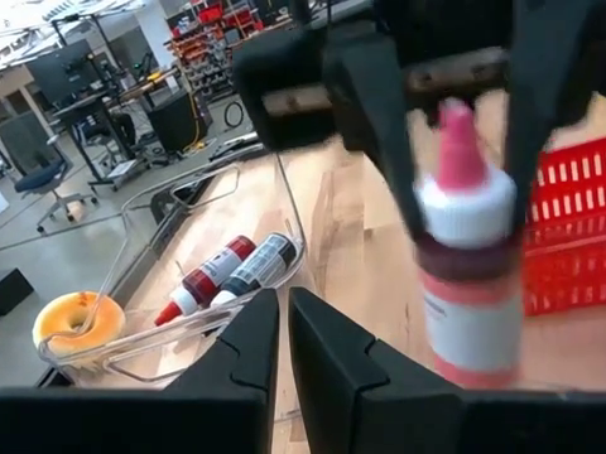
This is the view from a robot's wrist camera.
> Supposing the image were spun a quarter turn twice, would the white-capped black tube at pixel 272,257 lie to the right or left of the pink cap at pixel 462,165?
right
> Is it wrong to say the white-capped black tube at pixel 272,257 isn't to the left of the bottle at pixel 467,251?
yes
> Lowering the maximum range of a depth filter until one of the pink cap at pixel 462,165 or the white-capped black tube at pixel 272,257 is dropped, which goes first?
the white-capped black tube
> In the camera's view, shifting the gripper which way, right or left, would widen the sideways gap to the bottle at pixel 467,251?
left
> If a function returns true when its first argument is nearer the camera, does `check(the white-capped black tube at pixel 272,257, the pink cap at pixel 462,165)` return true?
no
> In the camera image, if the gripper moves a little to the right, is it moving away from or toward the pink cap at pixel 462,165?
toward
